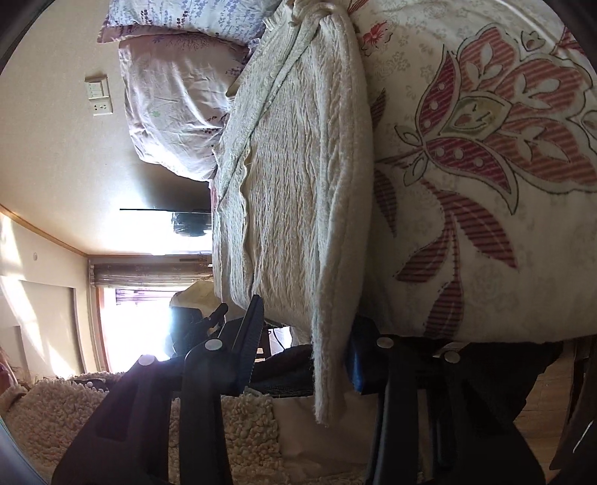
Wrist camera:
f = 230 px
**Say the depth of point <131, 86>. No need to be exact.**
34 centimeters.

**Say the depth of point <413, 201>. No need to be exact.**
9 centimeters.

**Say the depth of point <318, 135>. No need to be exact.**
14 centimeters.

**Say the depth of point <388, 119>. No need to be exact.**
10 centimeters.

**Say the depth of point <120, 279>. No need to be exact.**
280 centimeters.

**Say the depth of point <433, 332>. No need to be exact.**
8 centimeters.

